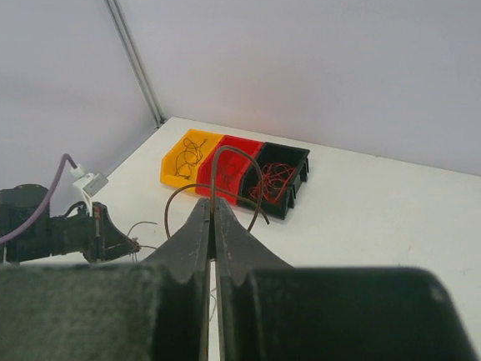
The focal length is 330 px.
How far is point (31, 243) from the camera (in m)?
0.466
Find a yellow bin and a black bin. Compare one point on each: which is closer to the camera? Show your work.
Yellow bin: at (182, 162), depth ≈ 93.2 cm
Black bin: at (274, 152), depth ≈ 82.4 cm
Compare the depths: 82.4 < 93.2
Answer: black bin
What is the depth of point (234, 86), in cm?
92.6
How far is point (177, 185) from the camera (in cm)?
86.3
